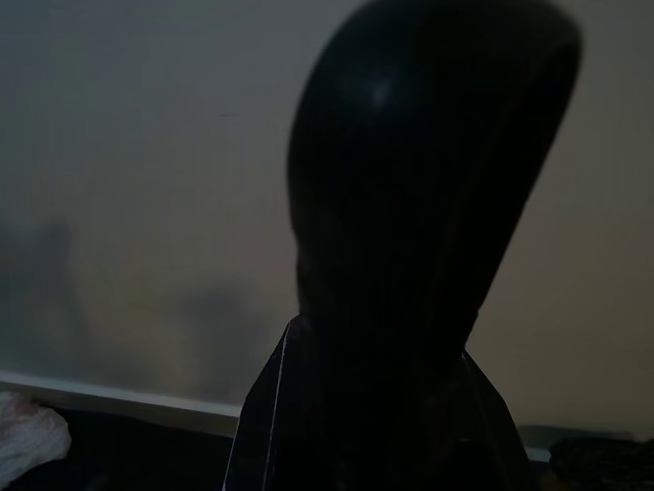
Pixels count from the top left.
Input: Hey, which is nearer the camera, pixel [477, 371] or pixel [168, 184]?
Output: It's pixel [477, 371].
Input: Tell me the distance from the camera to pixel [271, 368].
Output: Approximately 8.5 centimeters.
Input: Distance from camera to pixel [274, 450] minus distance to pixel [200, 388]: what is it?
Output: Estimated -51.5 centimeters.
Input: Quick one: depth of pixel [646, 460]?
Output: It's roughly 45.1 centimeters from the lens.
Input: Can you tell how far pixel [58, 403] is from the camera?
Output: 64.9 centimeters, roughly.
